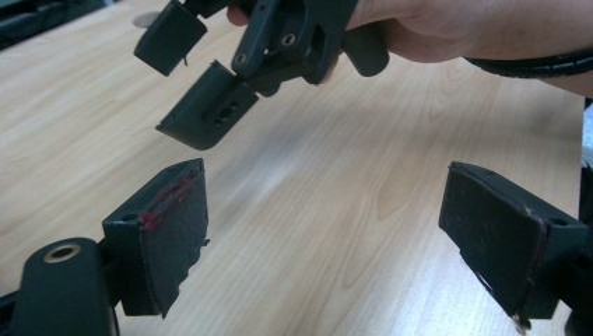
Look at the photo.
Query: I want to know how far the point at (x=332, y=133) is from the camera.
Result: 281 mm.
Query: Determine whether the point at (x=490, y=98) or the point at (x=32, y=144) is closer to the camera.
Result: The point at (x=32, y=144).
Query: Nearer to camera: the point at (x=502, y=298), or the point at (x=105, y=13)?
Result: The point at (x=502, y=298).
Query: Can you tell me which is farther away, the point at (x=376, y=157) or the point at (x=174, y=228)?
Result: The point at (x=376, y=157).
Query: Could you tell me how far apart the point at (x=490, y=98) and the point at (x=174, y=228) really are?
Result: 343 mm.
